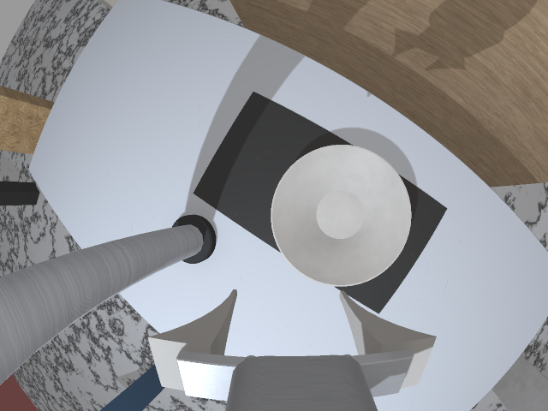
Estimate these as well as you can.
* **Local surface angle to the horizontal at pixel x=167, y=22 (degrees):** 0
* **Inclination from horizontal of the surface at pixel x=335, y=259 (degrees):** 38
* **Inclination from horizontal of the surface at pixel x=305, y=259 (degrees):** 40
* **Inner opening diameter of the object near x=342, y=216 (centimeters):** 21
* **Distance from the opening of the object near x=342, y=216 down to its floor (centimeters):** 5
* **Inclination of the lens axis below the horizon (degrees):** 79
